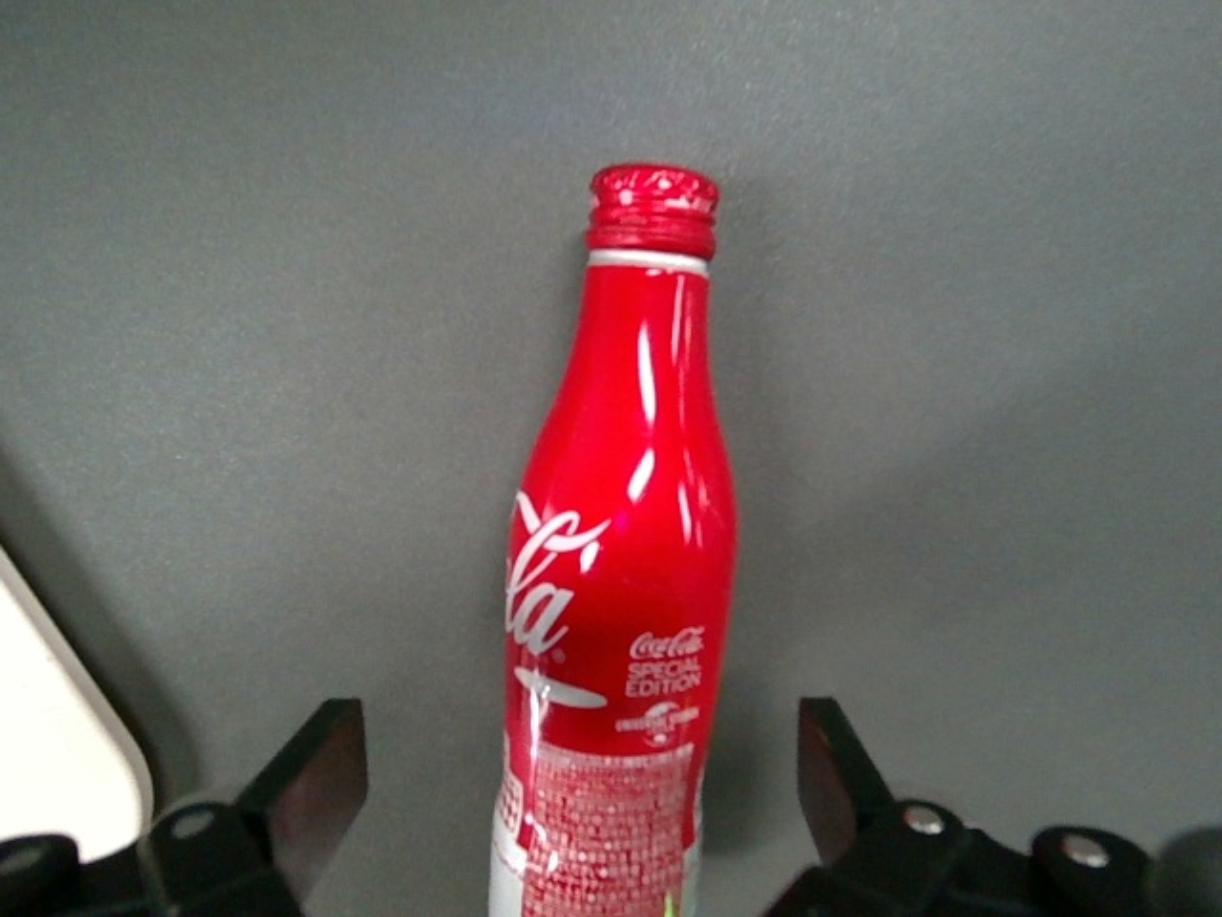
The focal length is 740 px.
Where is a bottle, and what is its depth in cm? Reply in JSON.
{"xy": [625, 524], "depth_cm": 14.3}
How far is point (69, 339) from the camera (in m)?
0.186
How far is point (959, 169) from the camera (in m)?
0.184
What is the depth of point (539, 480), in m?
0.152
